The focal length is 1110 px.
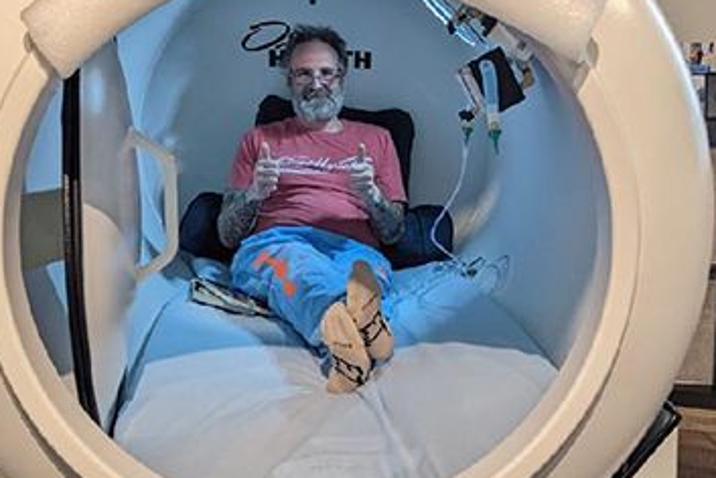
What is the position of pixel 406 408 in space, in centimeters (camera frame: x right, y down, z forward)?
(6, 22, 148)

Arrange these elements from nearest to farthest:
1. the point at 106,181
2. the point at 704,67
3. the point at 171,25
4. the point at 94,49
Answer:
the point at 94,49 → the point at 106,181 → the point at 171,25 → the point at 704,67

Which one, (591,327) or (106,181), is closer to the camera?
(591,327)

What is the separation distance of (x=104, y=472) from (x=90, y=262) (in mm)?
324

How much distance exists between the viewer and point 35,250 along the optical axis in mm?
1360

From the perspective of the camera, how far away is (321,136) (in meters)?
2.08

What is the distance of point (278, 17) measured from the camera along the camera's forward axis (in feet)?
7.21

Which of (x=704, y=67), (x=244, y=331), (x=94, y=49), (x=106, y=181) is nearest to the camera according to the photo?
(x=94, y=49)

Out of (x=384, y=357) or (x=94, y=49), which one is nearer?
(x=94, y=49)

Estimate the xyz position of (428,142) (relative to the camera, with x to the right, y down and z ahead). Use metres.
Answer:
(0.14, -0.19, 2.23)

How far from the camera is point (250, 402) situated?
149 centimetres

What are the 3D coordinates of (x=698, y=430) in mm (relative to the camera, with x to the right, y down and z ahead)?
(735, 415, 2435)

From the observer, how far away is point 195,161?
2.21m

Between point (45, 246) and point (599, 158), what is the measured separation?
0.69m

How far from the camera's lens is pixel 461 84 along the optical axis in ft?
6.97

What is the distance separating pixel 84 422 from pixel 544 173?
2.73ft

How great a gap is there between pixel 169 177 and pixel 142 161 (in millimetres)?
446

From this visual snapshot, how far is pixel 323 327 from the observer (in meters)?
1.57

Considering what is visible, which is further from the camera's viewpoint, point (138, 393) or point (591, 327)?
point (138, 393)

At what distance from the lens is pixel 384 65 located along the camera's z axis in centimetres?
222

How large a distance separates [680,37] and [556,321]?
1506mm

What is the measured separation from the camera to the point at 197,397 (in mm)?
1492

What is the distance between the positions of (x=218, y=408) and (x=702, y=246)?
0.65m
